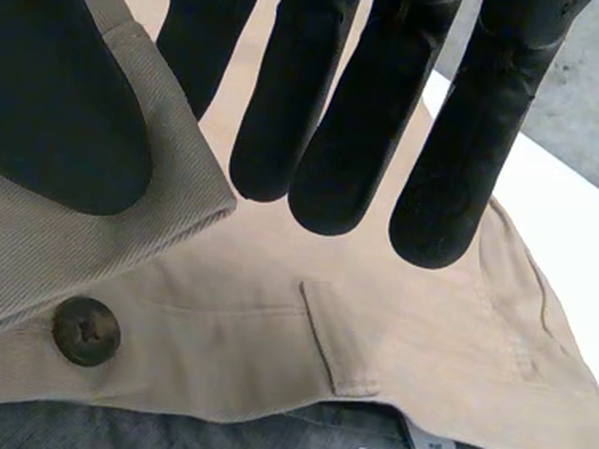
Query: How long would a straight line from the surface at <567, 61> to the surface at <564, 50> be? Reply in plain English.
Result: Close to 12 mm.
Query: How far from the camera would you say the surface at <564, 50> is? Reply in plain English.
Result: 694 mm or so.
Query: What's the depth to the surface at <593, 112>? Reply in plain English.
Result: That's 698 mm.
